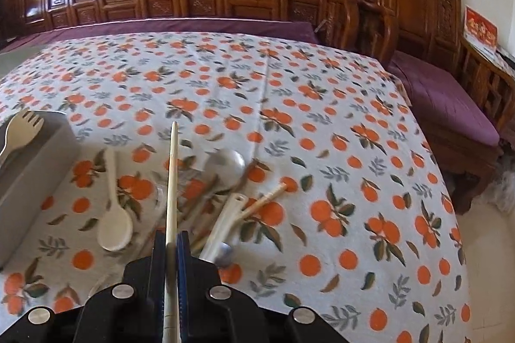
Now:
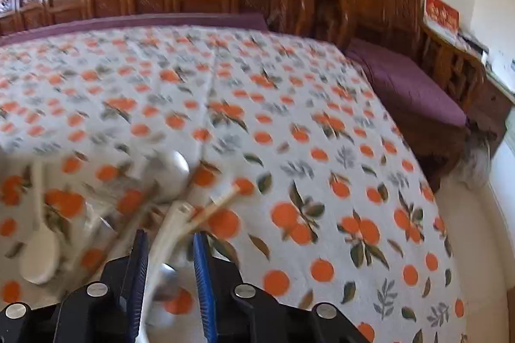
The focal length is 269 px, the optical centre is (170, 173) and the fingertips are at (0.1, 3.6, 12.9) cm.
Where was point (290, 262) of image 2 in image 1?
[322, 250]
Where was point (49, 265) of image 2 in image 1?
[124, 237]
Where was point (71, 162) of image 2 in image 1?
[140, 153]
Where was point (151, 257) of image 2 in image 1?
[211, 237]
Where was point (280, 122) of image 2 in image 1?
[322, 130]
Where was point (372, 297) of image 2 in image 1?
[388, 288]
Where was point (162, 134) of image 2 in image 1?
[221, 134]
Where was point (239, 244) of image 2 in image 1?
[282, 231]
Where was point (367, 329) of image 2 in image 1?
[381, 316]
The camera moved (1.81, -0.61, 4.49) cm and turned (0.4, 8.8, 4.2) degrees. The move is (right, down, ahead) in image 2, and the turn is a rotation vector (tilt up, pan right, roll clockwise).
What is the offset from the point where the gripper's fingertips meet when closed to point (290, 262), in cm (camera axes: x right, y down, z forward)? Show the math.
Match in image 1: (322, 250)
Lens distortion: large, but it mostly cancels out here
With the camera's turn undone = (322, 250) rotated by (-0.4, -8.8, -4.2) degrees = (276, 237)
Parallax in y = 237 - 262 = -25 px
Pixels from centre = 237 - 173 = 64 px
Depth = (focal length * move down - pixels from centre * move ahead) / parallax = (269 * (-0.61) - 64 * 4.49) / (-25) = (-164.09 - 287.36) / (-25) = -451.45 / (-25) = 18.1 cm
Right of the camera ~ 9.1 cm
Down from the camera ~ 6.7 cm
From the fingertips = (right, down, depth) - fingertips = (9.1, 6.7, 18.1) - (0.1, 3.6, 12.9) = (9.0, 3.1, 5.2) cm
Would the fingertips close on that exact spot? no
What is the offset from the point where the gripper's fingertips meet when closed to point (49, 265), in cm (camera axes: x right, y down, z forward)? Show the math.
Match in image 1: (124, 237)
Lens distortion: too large to triangulate
Estimated depth ~ 18.2 cm
Right of the camera ~ -9.3 cm
Down from the camera ~ 7.0 cm
From the fingertips = (right, down, depth) - fingertips = (-9.3, 7.0, 18.2) - (0.1, 3.6, 12.9) = (-9.4, 3.4, 5.3) cm
Would the fingertips close on that exact spot? no
